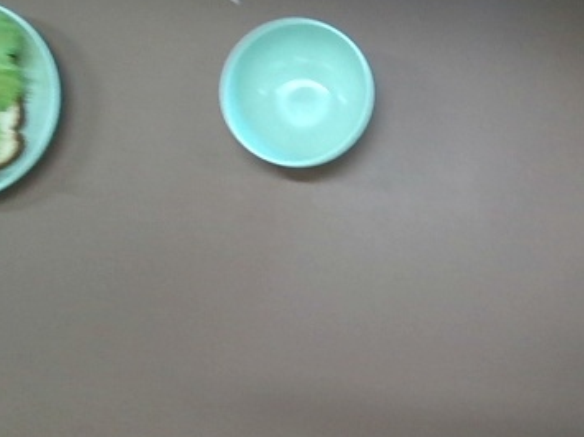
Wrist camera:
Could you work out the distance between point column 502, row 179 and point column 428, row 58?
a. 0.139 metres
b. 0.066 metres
a
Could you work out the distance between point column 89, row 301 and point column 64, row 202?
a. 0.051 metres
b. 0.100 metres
b
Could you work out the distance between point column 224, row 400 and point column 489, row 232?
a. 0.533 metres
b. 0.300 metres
b
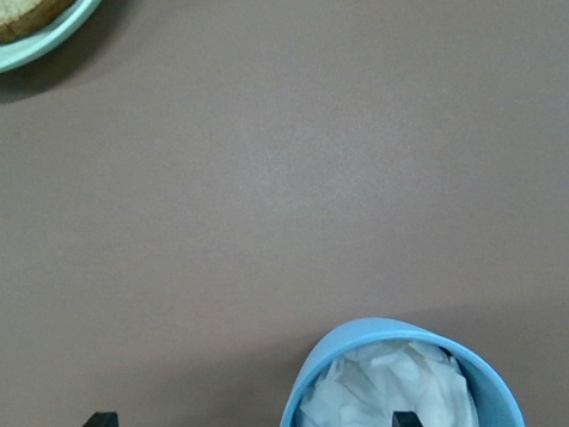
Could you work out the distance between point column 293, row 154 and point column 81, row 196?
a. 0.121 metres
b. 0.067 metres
a
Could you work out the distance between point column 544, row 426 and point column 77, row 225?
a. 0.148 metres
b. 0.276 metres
b
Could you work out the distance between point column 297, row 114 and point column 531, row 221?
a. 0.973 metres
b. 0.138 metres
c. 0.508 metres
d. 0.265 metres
b
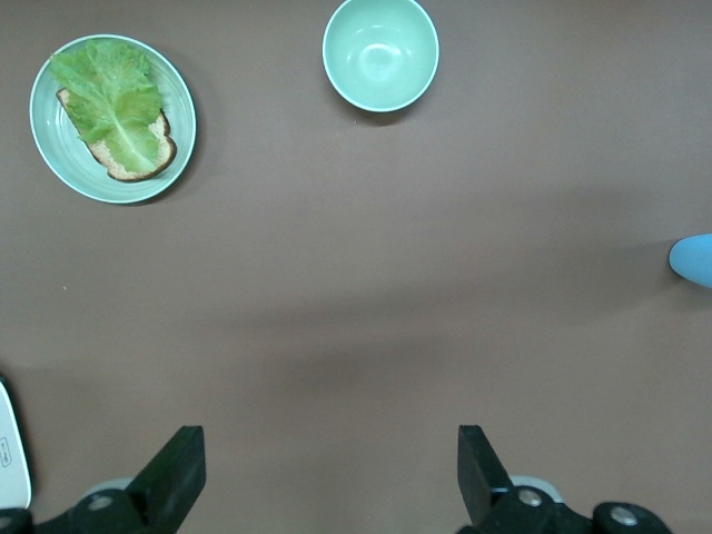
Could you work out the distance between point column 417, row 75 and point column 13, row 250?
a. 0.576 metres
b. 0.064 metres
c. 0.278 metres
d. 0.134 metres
a
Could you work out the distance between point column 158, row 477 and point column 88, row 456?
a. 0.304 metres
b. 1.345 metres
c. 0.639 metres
c
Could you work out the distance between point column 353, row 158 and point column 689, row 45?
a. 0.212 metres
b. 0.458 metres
b
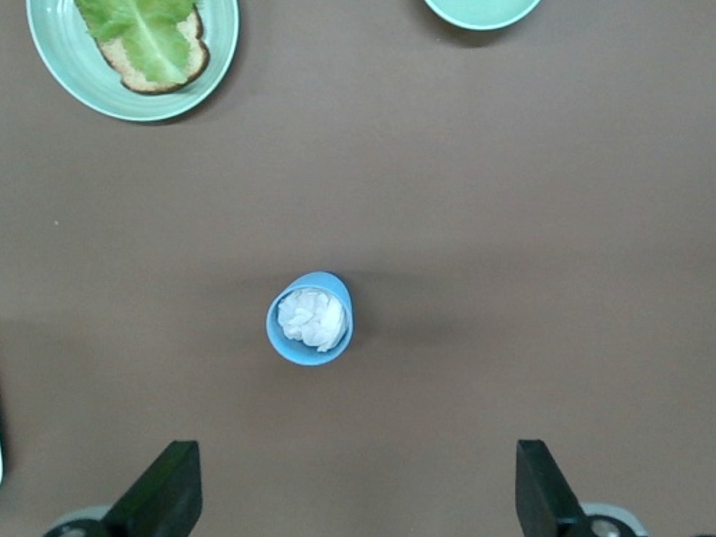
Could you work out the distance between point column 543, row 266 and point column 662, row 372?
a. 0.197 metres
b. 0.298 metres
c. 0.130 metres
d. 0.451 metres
a
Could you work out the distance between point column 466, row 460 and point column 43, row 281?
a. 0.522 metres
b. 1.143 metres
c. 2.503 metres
a
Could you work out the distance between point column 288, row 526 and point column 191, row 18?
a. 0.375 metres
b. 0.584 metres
b
